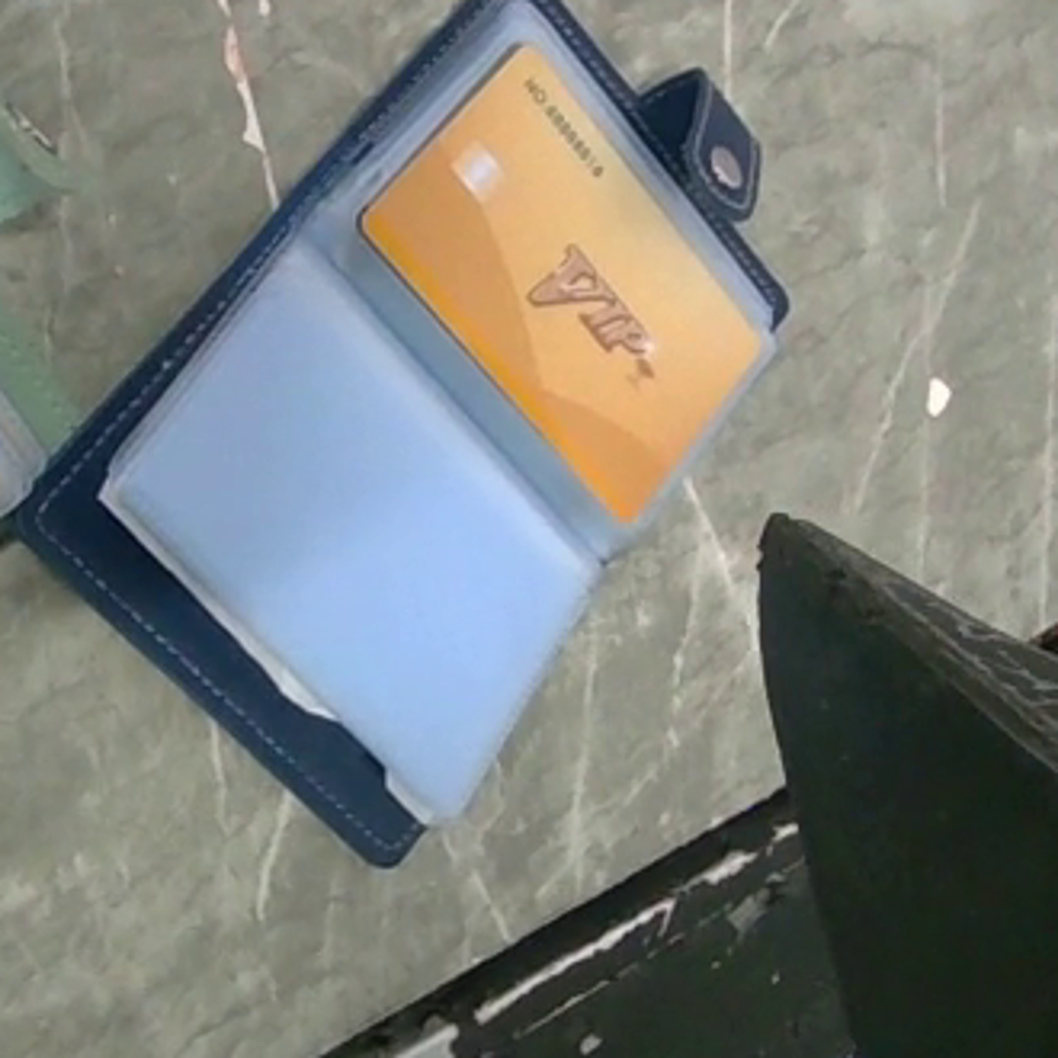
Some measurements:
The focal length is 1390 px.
In real life, the one that is shorter in length out of the orange card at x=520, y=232 and the card holder at x=315, y=511 is the orange card.
Moving the card holder at x=315, y=511 over to the orange card requires a horizontal shift in the frame to the right.
the on-screen vertical direction for getting the card holder at x=315, y=511 to the orange card is up
